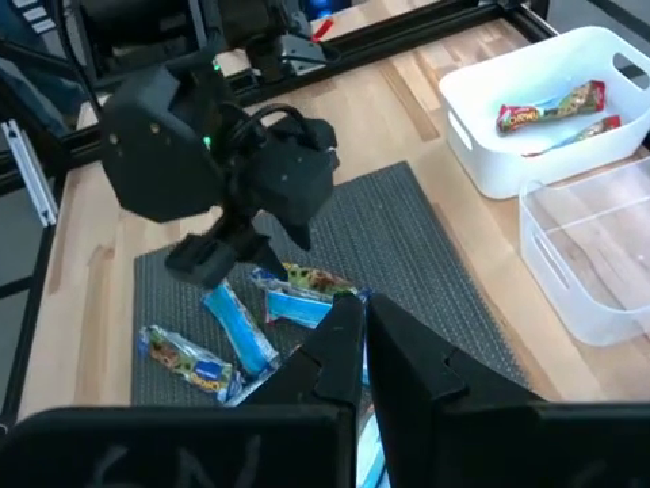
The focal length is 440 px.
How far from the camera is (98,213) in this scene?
0.618 meters

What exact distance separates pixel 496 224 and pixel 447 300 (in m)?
0.103

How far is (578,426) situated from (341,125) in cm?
59.8

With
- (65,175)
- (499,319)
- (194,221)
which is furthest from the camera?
(65,175)

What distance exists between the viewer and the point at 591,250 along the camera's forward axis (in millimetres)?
415

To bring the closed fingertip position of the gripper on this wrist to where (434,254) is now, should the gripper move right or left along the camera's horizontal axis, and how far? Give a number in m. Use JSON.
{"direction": "right", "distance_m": 0.101}

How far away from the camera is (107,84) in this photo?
260mm

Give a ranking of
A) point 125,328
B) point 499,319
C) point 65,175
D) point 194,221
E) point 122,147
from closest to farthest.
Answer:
point 122,147 < point 499,319 < point 125,328 < point 194,221 < point 65,175

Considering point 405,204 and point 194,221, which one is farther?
point 194,221

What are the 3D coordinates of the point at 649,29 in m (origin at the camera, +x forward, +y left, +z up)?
(1.839, -1.385, 0.916)

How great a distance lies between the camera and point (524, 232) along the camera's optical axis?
1.290ft

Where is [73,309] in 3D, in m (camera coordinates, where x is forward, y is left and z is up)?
(0.523, 0.298, -0.078)

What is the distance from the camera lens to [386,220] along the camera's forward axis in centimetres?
49.3

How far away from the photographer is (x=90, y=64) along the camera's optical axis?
0.866 ft

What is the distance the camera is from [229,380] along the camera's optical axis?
402 mm

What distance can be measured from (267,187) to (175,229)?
0.289 metres

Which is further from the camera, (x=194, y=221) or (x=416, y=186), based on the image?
(x=194, y=221)

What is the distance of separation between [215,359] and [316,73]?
45.5cm

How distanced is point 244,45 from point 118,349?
0.440 metres

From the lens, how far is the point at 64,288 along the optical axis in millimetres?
548

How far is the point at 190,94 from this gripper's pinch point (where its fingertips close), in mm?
205

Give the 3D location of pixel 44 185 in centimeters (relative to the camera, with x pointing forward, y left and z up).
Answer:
(63.3, 40.5, 8.5)

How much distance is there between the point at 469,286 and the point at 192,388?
0.284 meters

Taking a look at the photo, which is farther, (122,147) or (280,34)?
(280,34)

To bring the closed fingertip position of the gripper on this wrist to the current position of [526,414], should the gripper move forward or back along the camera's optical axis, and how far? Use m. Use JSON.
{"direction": "back", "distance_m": 0.070}

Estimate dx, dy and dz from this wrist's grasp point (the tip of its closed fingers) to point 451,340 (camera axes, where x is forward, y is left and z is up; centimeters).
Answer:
(28.7, -10.3, -6.9)

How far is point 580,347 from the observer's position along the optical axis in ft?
1.205
